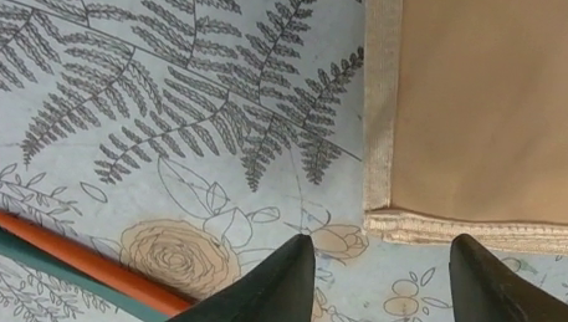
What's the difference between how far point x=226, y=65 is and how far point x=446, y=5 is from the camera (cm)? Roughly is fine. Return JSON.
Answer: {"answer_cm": 2}
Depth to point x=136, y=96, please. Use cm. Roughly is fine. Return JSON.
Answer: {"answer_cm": 15}
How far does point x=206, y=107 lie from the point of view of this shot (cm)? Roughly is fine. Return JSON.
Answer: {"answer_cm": 15}
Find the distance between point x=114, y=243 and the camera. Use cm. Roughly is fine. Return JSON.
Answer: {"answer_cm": 19}
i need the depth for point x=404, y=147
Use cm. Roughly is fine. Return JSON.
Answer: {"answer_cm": 15}
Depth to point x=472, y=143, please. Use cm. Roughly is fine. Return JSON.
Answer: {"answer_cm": 14}
